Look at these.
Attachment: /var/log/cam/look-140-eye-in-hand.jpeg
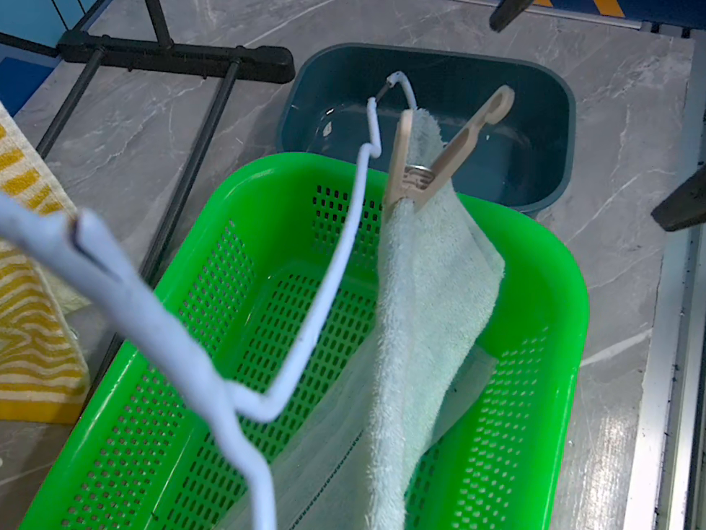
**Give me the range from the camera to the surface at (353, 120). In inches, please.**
21.3

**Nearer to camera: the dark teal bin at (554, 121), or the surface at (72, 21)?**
dark teal bin at (554, 121)

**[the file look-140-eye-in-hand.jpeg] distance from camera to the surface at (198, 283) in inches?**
13.6

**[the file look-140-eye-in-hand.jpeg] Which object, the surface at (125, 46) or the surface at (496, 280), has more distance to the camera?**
surface at (125, 46)

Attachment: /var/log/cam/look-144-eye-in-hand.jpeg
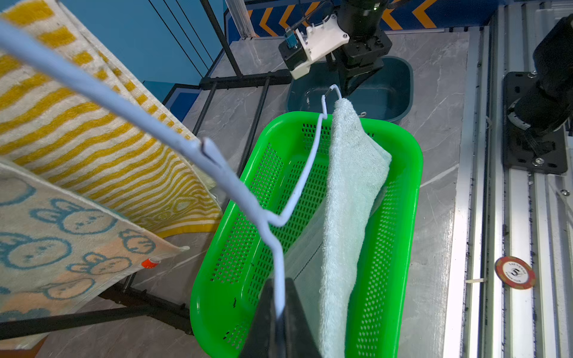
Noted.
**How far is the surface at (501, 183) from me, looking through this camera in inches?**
13.2

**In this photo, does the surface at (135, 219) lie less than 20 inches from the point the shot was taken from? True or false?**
True

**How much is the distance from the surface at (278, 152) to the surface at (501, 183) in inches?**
15.2

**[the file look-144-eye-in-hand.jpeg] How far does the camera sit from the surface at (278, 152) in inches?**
16.4

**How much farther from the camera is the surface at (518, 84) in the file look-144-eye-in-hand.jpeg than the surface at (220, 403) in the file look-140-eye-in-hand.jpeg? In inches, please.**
12.5

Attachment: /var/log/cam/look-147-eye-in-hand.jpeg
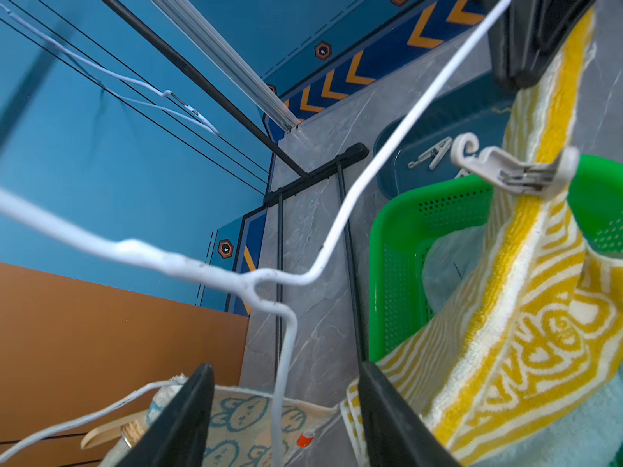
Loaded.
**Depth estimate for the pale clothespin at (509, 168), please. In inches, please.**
5.1

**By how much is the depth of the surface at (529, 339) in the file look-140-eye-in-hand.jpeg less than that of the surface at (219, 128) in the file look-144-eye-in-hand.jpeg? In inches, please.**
8.7

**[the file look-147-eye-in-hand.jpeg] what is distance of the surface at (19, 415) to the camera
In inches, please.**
12.5

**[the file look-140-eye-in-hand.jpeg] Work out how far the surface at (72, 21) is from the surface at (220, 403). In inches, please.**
28.6

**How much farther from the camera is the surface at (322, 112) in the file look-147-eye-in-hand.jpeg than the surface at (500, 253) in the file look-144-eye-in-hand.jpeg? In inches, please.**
18.6

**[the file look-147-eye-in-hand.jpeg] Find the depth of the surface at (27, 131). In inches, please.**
14.2

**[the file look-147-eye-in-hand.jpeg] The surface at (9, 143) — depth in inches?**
13.5

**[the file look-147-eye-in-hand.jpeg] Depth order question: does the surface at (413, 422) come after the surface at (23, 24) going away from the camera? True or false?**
False

